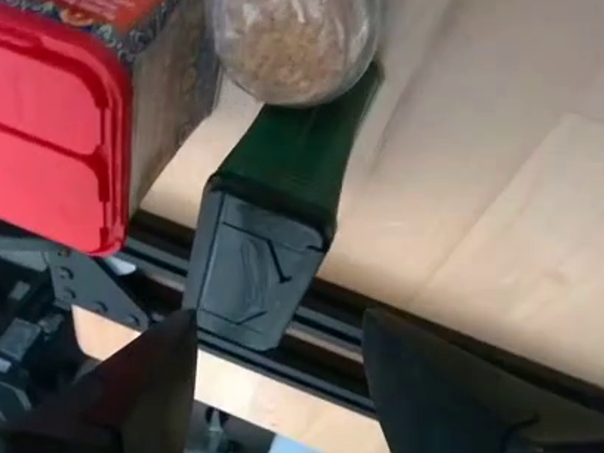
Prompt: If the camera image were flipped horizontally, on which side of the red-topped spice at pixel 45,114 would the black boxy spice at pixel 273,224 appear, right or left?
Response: left

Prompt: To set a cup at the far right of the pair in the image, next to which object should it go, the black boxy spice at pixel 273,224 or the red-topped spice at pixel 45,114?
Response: the black boxy spice

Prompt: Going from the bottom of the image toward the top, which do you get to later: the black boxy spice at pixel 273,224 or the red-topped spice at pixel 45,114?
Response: the red-topped spice

